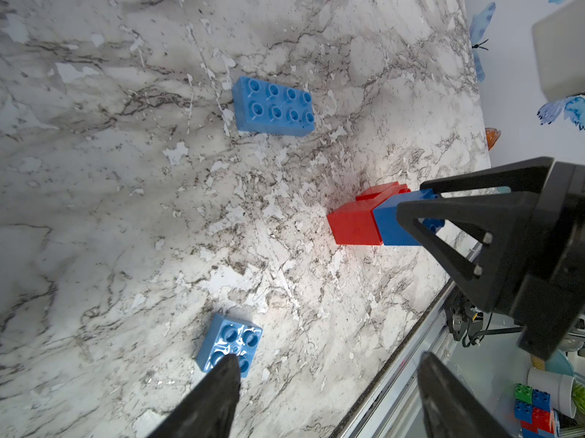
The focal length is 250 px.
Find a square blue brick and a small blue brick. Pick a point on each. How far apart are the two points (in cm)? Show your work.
Square blue brick: at (396, 238), depth ≈ 18.7 cm
Small blue brick: at (271, 108), depth ≈ 18.5 cm
Difference across the image ≈ 13.2 cm
Depth difference = 18.7 - 18.5 = 0.2 cm
Total distance = √(difference across the image² + depth difference²) = √(13.2² + 0.2²) = 13.2 cm
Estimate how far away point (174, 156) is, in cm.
16.8
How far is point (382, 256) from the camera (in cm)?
30.4
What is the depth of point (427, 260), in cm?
37.4
